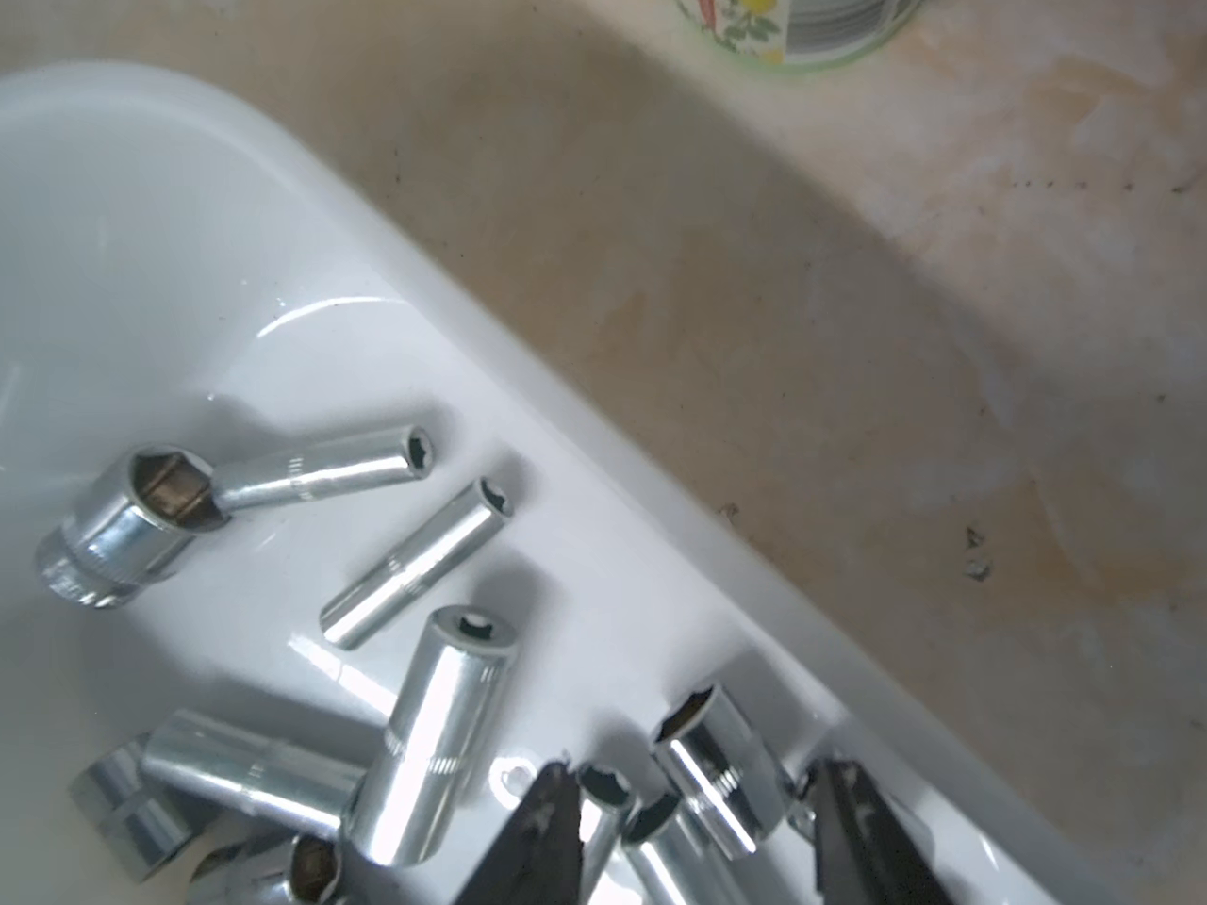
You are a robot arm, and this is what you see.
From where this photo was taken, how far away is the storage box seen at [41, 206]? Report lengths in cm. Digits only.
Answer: 9.3
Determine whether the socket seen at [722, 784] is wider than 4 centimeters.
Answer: no
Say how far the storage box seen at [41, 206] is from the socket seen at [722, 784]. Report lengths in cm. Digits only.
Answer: 14.7
